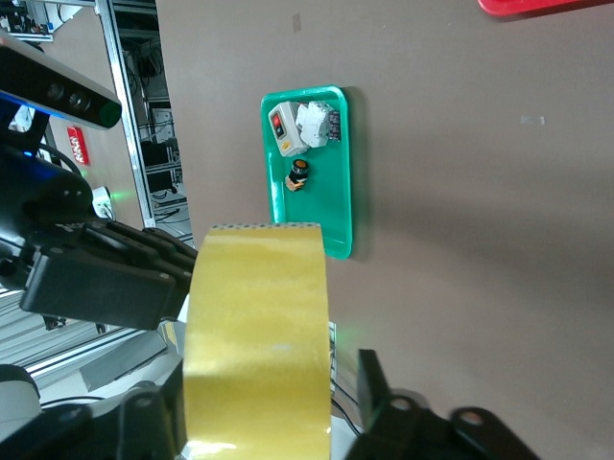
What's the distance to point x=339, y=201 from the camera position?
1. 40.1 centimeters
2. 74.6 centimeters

2

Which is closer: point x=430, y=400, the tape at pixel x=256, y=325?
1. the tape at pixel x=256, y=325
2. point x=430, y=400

1

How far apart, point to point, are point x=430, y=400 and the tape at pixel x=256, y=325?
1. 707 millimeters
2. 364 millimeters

1

